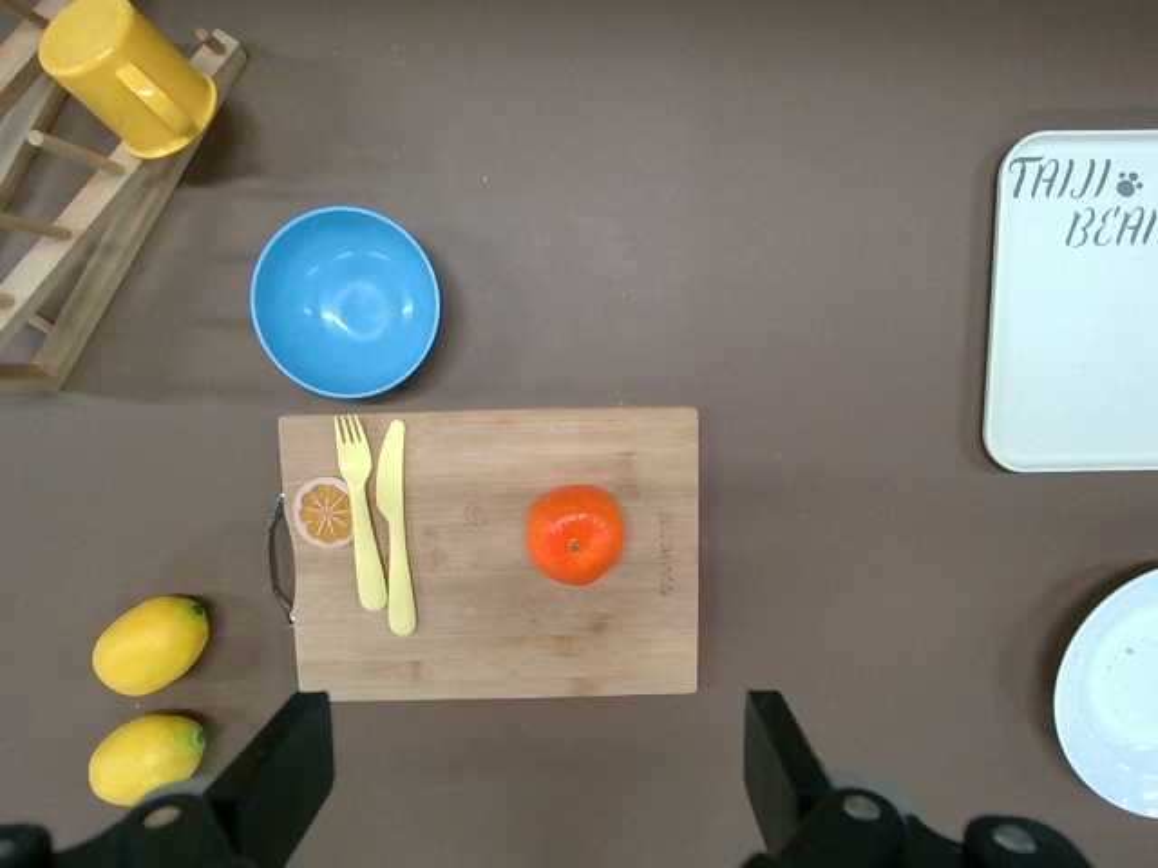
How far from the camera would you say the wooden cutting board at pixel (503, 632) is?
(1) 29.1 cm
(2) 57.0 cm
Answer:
2
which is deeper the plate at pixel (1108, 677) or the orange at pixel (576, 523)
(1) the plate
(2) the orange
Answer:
1
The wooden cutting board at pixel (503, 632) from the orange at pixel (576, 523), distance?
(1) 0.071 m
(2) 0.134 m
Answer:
2
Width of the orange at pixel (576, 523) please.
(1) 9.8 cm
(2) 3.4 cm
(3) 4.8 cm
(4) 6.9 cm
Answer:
4
